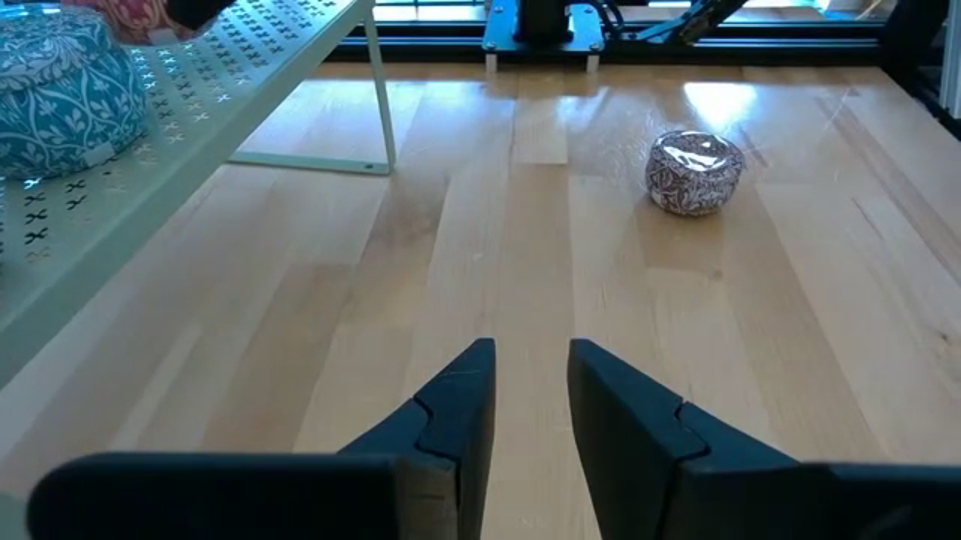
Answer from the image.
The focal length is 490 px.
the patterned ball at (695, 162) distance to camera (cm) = 32.1
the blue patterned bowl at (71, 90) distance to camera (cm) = 14.8
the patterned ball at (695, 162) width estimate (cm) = 6.0
